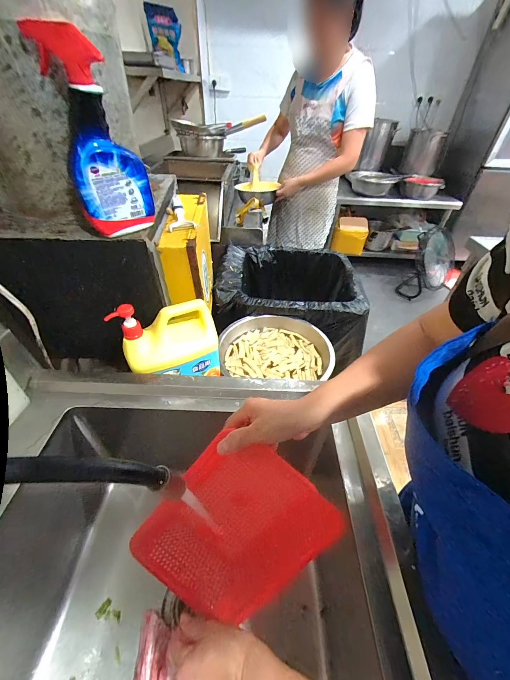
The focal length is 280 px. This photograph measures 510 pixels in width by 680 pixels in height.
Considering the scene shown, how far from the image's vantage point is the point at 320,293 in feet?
4.09

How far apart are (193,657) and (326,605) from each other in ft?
1.03

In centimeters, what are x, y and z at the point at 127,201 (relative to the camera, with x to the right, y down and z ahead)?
(-23.6, -25.7, 51.3)

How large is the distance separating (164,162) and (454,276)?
7.858 ft

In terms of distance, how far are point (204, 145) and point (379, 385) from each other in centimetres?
174.5

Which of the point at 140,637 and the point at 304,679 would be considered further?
the point at 140,637

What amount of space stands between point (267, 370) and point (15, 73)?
731mm

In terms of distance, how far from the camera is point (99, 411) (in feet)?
1.73

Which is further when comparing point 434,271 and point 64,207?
point 434,271

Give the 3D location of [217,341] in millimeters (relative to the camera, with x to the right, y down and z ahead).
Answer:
(-88, 3, 643)

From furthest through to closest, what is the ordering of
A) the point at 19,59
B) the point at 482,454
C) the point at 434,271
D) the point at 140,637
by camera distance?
the point at 434,271 → the point at 140,637 → the point at 19,59 → the point at 482,454

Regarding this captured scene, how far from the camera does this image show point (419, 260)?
2.33 metres

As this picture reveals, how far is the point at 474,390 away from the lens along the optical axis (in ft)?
0.69

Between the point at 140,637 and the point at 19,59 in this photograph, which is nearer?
the point at 19,59

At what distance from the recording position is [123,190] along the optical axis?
1.642 feet

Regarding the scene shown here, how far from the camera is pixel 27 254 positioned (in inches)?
21.54

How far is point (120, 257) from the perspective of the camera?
0.57 metres

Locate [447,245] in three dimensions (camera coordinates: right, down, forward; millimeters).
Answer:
(1598, -782, 2290)

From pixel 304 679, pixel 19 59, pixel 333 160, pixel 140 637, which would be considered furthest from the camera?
pixel 333 160

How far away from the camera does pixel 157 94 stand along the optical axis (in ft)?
6.38

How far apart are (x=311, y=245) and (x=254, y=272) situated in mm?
468

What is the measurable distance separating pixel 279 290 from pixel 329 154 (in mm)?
665

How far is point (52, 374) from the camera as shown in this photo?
569 millimetres
